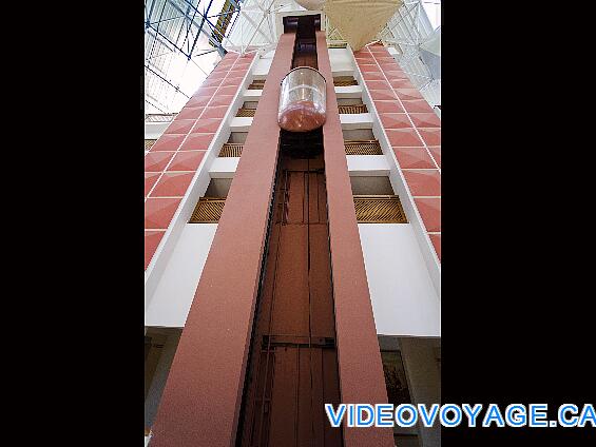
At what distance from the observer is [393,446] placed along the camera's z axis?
309 cm

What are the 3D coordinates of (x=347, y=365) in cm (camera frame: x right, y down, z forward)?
(52, 148, 370)

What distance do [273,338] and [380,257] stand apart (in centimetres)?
234

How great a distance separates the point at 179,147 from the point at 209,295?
533cm

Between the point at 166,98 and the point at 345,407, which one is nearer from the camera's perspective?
the point at 345,407

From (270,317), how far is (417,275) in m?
2.41

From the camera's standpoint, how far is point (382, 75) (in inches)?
494

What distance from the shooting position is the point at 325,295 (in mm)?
4995

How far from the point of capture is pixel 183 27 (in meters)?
18.4

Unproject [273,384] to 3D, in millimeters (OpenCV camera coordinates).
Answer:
(-281, 1862, 4082)

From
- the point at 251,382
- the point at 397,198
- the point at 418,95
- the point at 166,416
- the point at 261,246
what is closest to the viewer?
the point at 166,416

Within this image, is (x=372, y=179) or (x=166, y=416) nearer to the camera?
(x=166, y=416)

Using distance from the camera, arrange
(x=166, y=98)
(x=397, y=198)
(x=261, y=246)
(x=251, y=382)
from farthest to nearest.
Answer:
1. (x=166, y=98)
2. (x=397, y=198)
3. (x=261, y=246)
4. (x=251, y=382)

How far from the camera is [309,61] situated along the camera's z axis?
14135 mm

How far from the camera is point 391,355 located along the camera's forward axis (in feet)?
25.0

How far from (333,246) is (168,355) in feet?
13.6

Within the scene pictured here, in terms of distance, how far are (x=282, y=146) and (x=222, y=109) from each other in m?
3.39

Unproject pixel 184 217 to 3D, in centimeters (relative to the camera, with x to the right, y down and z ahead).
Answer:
(-213, -11, 658)

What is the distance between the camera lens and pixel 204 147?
847cm

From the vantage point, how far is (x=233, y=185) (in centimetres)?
630

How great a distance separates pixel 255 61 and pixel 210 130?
22.7ft

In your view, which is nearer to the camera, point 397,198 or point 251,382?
point 251,382

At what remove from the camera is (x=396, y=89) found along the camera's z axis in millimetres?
11460
